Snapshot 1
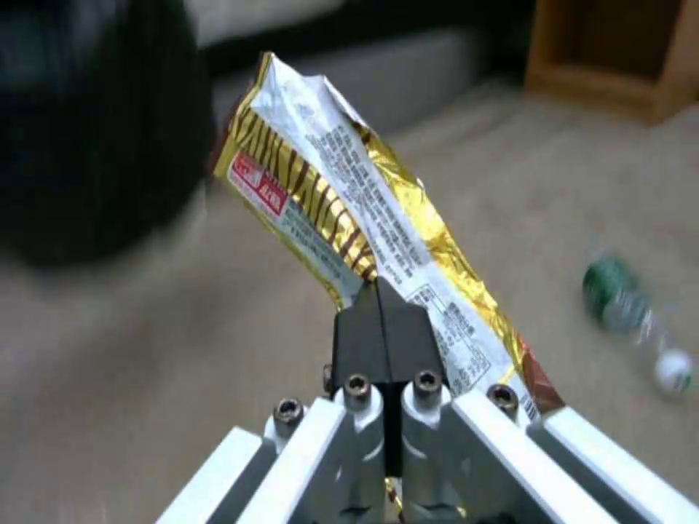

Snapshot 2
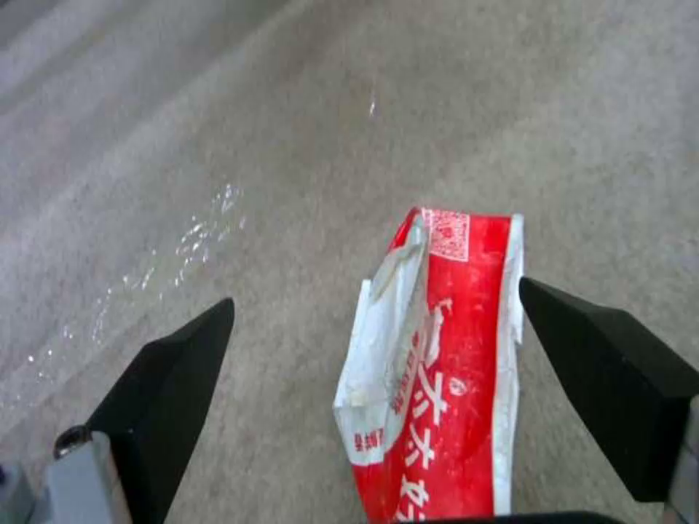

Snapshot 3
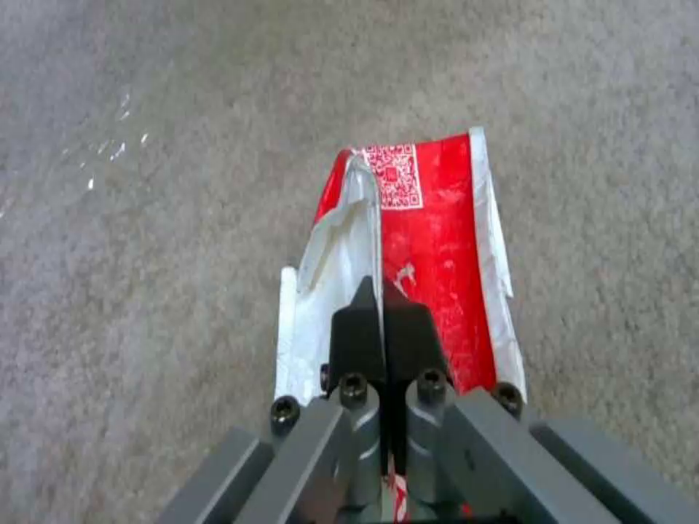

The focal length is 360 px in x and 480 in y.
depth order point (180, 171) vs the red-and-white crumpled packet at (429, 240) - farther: point (180, 171)
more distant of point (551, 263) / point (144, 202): point (144, 202)
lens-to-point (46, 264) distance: 188 mm
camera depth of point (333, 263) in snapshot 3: 147 mm
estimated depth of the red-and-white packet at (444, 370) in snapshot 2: 190 mm
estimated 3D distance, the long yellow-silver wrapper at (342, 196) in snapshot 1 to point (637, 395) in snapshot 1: 441 mm
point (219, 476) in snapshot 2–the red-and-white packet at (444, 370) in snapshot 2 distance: 144 mm
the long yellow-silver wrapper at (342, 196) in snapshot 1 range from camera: 161 mm
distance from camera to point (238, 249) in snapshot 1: 679 mm
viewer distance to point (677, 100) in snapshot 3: 165 mm
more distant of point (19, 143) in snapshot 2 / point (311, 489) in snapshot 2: point (19, 143) in snapshot 2
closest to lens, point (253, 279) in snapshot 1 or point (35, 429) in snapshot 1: point (35, 429) in snapshot 1
